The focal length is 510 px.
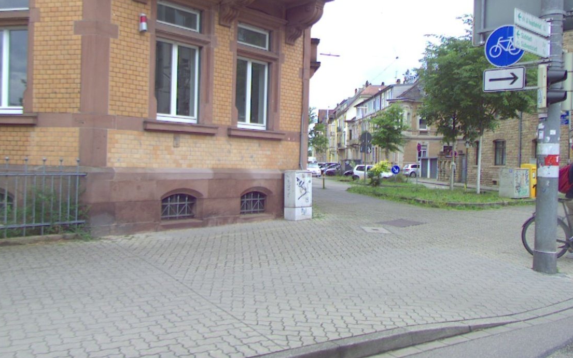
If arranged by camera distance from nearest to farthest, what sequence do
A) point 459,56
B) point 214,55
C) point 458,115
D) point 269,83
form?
point 214,55 → point 269,83 → point 459,56 → point 458,115

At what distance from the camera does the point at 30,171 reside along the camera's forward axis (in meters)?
8.11

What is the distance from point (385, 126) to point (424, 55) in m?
21.7

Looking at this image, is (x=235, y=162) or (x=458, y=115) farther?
(x=458, y=115)

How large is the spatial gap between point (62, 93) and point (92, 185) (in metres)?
1.53

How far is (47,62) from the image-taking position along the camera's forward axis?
810 cm

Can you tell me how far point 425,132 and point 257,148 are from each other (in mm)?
58818

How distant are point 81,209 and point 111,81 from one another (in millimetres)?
2043

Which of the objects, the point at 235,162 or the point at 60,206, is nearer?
the point at 60,206

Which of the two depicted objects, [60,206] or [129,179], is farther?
[129,179]

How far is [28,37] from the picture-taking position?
8085 millimetres

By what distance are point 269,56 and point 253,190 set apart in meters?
2.81

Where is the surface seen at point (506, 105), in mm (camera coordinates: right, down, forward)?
(8515, -2782, 20586)

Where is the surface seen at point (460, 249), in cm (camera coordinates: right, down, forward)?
(281, 110, 864)

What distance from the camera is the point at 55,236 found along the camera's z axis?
754 cm

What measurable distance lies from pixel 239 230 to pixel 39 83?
4163 mm

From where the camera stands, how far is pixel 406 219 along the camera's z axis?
472 inches

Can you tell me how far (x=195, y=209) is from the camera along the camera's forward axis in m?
9.73

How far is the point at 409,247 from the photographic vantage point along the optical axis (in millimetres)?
8529

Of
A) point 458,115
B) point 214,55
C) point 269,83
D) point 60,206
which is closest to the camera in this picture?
point 60,206

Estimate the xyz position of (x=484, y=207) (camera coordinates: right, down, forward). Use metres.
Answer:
(5.64, 0.79, 15.16)

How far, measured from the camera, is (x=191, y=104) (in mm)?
10049

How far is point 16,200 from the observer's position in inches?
285
